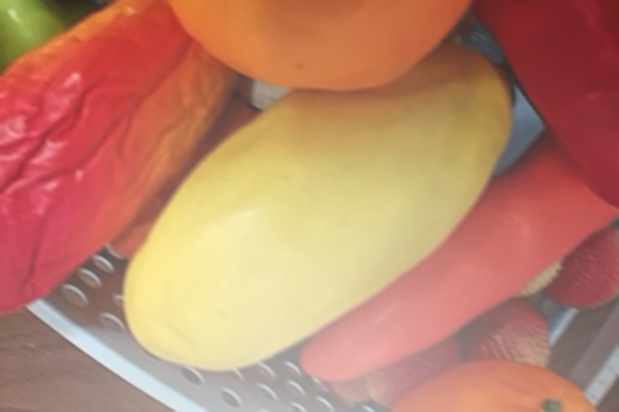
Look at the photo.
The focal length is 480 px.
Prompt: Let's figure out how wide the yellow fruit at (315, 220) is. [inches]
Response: About 1.9 inches.

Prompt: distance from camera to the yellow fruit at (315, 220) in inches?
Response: About 3.8 inches.

